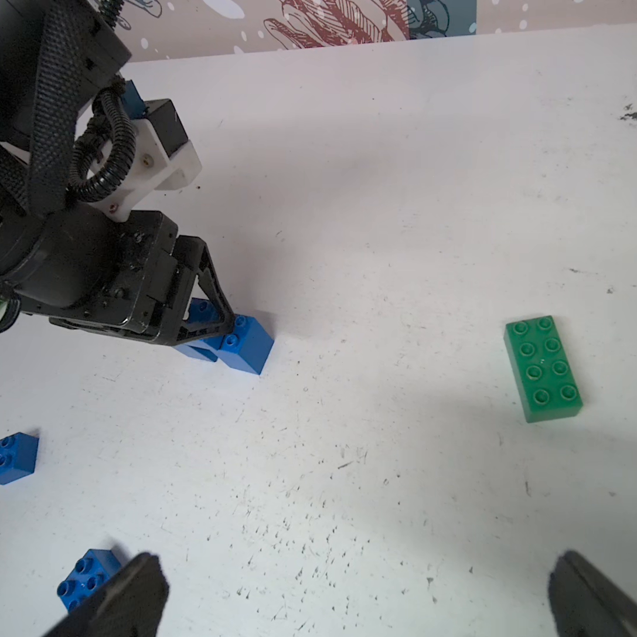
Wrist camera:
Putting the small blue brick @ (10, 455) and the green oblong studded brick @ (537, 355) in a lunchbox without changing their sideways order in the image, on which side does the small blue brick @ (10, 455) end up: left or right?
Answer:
left
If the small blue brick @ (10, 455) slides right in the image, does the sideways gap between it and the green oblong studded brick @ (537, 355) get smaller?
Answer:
yes
